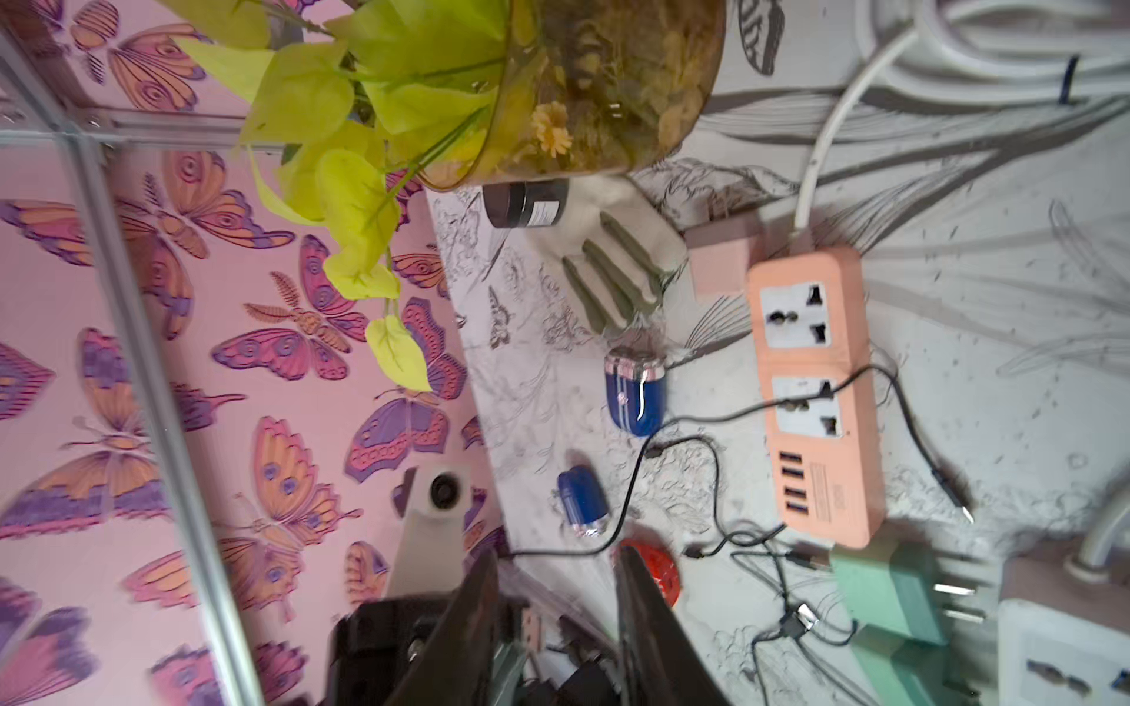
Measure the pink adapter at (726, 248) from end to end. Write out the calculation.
Physical span ~ 4.6 cm
Edges: (720, 220), (737, 295)
Span in the image = sqrt((737 - 720)**2 + (295 - 220)**2) = 77 px
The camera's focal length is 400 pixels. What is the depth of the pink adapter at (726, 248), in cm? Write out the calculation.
Depth = focal length * physical span / span in the image = 400 * 4.6 / 77 = 23.9 cm
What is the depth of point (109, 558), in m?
0.488
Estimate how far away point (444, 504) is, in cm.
25.5
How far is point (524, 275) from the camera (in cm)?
47.7
